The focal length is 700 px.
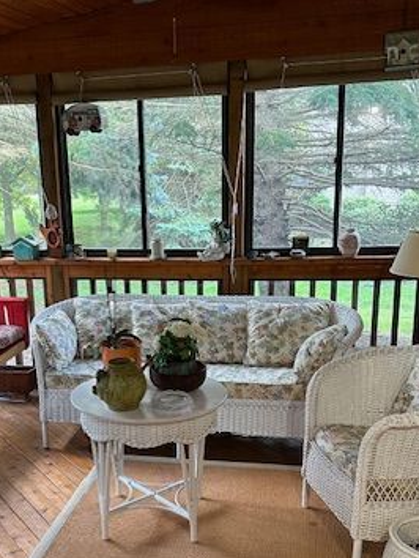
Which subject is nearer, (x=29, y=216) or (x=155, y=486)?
(x=155, y=486)

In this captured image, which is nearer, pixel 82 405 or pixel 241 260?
pixel 82 405

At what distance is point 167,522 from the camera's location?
10.8ft

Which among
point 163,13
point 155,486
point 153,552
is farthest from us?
point 163,13

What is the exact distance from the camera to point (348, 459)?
300 centimetres

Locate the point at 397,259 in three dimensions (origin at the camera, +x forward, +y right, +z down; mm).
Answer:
(4110, 1061, -103)

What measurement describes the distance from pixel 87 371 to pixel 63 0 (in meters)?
2.39

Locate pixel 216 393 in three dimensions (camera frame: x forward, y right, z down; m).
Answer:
(3.29, 0.03, 0.54)

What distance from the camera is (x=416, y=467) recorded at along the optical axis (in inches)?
112

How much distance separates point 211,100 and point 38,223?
160 cm

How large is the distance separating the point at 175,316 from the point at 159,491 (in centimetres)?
141

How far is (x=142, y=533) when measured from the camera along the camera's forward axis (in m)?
3.19

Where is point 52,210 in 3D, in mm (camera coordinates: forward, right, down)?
(5215, -1172, -509)

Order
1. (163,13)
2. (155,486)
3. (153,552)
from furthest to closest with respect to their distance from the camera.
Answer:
(163,13)
(155,486)
(153,552)

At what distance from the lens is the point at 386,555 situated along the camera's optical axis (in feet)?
8.74

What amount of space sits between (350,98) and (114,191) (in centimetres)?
176

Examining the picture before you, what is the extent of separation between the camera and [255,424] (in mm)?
4013

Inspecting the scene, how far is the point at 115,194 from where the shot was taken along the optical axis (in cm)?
525

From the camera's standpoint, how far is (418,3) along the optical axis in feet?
15.2

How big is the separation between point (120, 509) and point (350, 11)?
3402 mm

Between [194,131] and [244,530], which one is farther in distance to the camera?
[194,131]

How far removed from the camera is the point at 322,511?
3440mm

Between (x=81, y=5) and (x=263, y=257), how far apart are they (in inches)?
82.1
